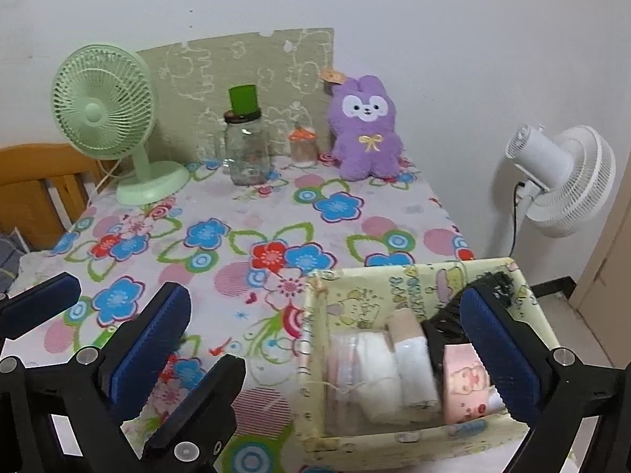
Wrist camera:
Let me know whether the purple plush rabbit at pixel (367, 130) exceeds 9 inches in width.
Nope
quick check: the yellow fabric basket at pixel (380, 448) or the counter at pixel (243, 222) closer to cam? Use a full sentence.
When the yellow fabric basket at pixel (380, 448) and the counter at pixel (243, 222) are compared by distance to the camera, the closer is the yellow fabric basket.
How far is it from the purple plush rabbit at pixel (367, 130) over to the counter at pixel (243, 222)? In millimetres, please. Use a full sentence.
The actual distance between the purple plush rabbit at pixel (367, 130) and the counter at pixel (243, 222) is close to 289 millimetres.
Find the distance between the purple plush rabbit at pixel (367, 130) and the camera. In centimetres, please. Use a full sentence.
In this image, the depth of the purple plush rabbit at pixel (367, 130) is roughly 61.3 centimetres.
